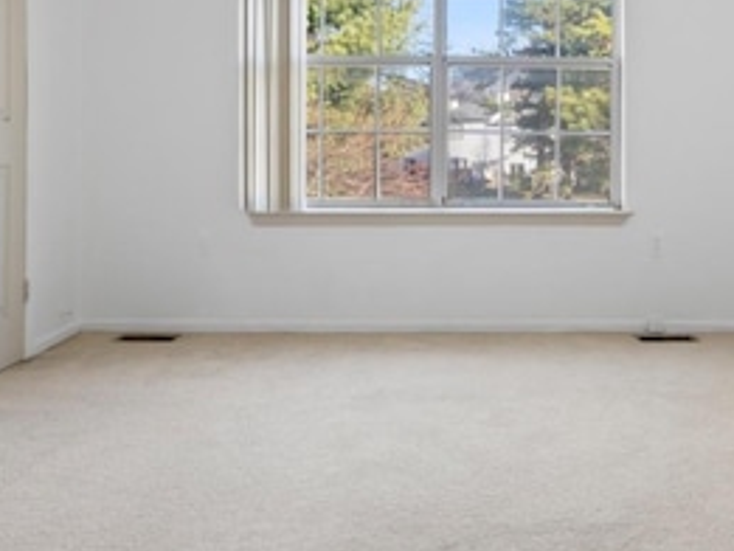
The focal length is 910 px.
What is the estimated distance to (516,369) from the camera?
3.95 m

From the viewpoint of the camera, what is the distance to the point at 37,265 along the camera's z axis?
449cm

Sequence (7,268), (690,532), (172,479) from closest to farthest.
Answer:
(690,532)
(172,479)
(7,268)

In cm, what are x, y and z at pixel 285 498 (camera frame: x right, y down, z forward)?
(-21, 58, 257)

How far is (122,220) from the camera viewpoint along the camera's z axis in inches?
193

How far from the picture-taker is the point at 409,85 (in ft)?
15.7

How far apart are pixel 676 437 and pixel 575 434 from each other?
1.07 feet

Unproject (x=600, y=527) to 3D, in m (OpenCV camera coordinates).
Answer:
(0.58, 0.60, 2.30)

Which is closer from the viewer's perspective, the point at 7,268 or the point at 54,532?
the point at 54,532

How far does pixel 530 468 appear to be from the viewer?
108 inches

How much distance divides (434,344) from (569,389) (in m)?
0.98

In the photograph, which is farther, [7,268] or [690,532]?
[7,268]

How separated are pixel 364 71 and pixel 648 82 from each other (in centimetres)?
150

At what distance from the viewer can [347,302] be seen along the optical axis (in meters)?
4.85

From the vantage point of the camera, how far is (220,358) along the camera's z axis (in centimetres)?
431

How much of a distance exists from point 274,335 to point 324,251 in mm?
494

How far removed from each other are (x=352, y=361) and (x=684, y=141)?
206 centimetres

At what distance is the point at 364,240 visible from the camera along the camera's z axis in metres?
4.80

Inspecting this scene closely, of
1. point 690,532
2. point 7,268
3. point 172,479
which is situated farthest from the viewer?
point 7,268

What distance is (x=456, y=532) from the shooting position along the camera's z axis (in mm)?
2302

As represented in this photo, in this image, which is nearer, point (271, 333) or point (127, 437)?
point (127, 437)

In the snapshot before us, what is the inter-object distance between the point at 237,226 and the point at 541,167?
163 cm

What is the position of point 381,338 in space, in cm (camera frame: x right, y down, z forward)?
(8, 30, 464)
